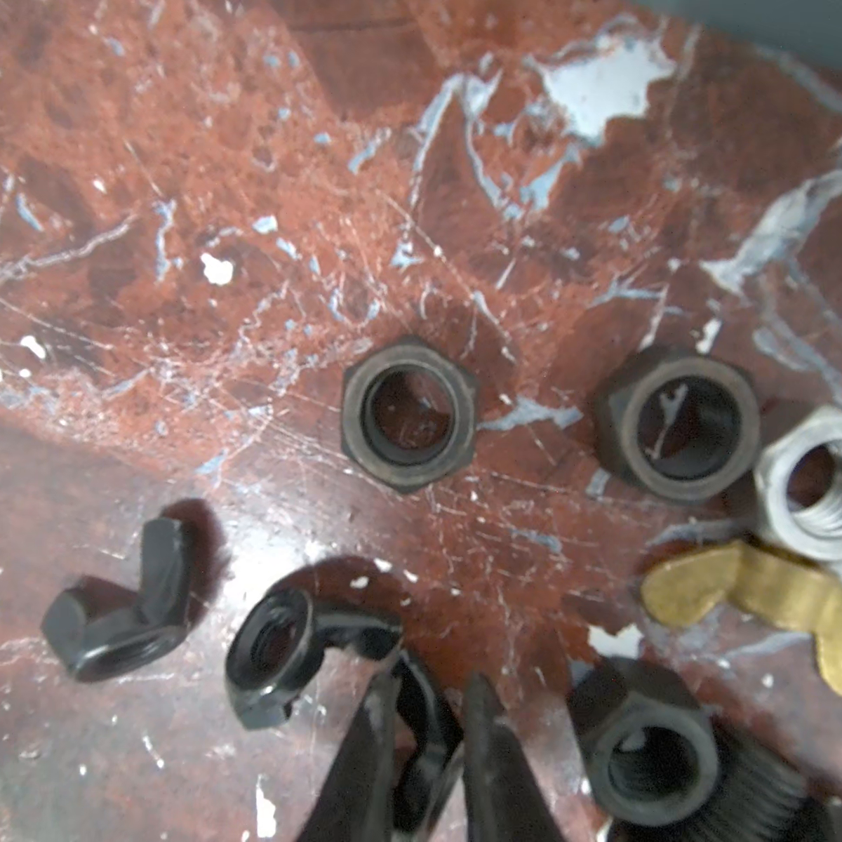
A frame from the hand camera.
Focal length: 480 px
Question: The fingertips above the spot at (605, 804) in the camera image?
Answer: yes

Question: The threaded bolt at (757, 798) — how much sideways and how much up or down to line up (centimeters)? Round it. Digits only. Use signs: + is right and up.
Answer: [+6, -1]

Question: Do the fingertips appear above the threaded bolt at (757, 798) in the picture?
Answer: yes

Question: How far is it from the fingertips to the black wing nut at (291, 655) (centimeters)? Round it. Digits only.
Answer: 3

